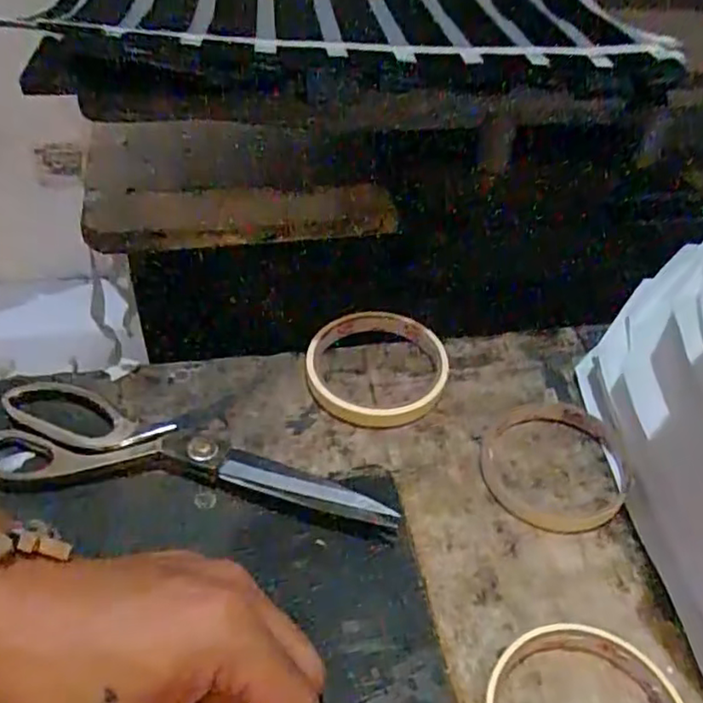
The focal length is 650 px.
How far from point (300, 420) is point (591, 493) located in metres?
0.174

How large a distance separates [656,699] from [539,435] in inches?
6.06

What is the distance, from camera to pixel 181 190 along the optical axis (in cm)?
51.8

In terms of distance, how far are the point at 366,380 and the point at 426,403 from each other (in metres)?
0.044

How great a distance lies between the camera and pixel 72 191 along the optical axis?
3.383 feet

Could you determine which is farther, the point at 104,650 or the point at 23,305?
the point at 23,305

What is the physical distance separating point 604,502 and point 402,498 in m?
0.111

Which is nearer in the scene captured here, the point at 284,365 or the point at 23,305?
the point at 284,365

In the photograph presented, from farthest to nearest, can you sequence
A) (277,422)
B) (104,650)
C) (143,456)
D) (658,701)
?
(277,422)
(143,456)
(658,701)
(104,650)

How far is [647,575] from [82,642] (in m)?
0.264

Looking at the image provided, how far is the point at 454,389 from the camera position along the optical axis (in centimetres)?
41.0

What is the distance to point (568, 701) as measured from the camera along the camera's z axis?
10.91 inches

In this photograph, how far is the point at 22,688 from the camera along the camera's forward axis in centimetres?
20.8

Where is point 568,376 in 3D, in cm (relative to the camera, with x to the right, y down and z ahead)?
(14.2, 1.7, 41.9)

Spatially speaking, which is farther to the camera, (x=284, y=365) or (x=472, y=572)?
(x=284, y=365)

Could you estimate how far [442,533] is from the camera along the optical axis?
33.9 cm

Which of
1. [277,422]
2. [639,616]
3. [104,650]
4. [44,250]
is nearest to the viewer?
[104,650]

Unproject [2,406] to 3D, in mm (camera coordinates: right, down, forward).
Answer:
(-199, 32, 378)

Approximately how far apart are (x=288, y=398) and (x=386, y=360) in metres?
0.071

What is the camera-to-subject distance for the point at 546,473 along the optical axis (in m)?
0.369

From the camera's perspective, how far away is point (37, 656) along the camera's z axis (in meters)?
0.208

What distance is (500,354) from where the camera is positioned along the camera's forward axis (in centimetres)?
43.7

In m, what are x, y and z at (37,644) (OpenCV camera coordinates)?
(-0.100, 0.094, 0.209)
